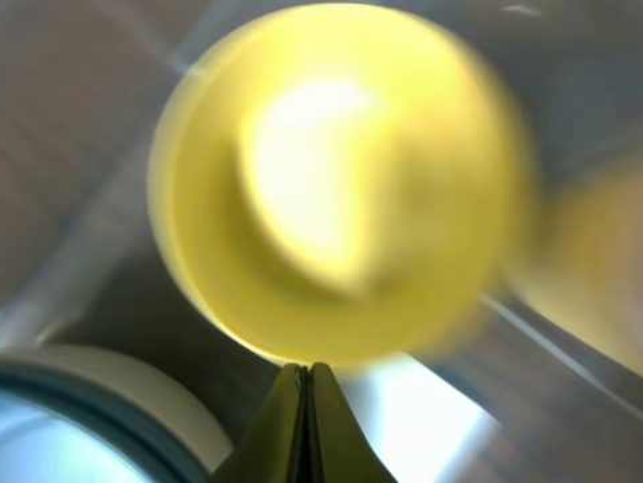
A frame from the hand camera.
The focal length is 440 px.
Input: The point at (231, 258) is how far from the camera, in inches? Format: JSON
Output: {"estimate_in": 6.8}
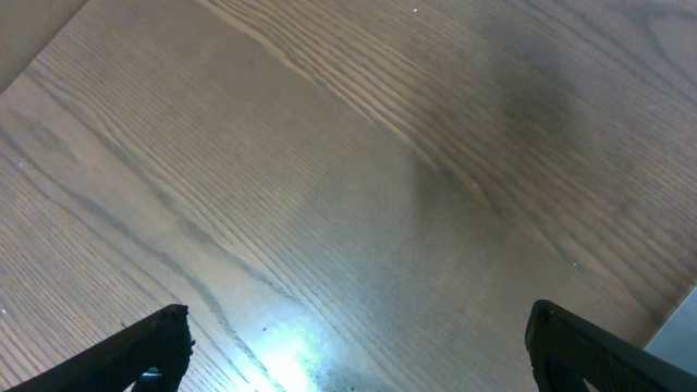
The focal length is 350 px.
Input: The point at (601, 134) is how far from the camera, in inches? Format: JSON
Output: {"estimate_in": 13.3}
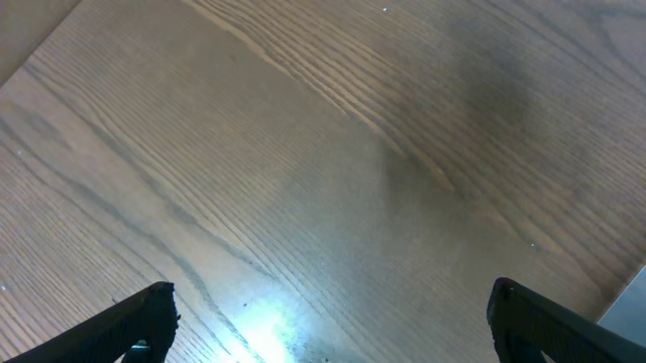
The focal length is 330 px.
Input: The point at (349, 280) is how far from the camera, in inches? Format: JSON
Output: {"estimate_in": 12.9}
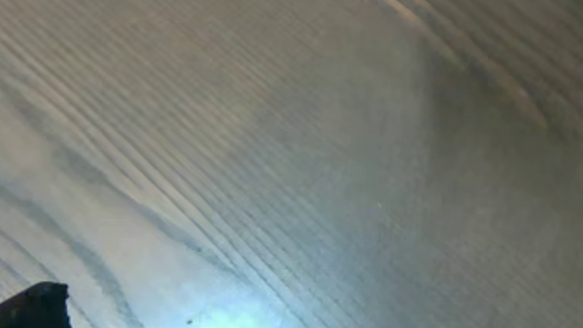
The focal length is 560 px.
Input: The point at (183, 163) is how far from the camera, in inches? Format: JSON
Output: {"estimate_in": 14.1}
